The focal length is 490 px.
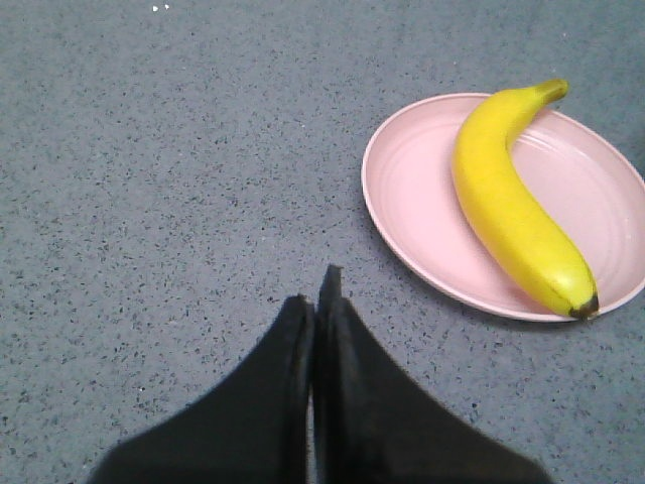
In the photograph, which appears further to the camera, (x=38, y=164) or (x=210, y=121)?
(x=210, y=121)

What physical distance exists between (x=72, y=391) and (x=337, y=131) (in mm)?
256

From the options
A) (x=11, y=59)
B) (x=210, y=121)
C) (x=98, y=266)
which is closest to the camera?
(x=98, y=266)

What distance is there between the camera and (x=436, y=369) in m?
0.28

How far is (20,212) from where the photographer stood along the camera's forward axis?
0.33 m

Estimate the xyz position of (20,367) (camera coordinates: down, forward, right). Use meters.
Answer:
(0.079, 0.267, -0.162)

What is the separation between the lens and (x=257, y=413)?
0.225ft

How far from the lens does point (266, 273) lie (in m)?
0.31

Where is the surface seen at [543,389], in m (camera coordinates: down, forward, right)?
(0.095, 0.277, 0.123)

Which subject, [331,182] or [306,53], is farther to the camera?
[306,53]

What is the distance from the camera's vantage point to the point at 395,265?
32.2 centimetres

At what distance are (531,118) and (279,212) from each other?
19.8 centimetres

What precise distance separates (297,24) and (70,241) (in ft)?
1.00

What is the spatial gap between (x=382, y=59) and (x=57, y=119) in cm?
28.3

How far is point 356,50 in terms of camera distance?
0.47 metres

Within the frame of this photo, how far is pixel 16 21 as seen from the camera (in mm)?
469

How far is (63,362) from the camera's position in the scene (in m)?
0.27

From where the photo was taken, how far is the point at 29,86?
412 mm

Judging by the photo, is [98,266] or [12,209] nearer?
[98,266]

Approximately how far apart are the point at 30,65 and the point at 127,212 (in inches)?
7.80

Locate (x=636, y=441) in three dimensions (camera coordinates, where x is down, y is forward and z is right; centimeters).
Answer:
(11.7, 26.2, 16.6)

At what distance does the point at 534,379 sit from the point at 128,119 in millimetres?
341

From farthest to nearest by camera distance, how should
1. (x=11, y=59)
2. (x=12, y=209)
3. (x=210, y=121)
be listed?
(x=11, y=59)
(x=210, y=121)
(x=12, y=209)
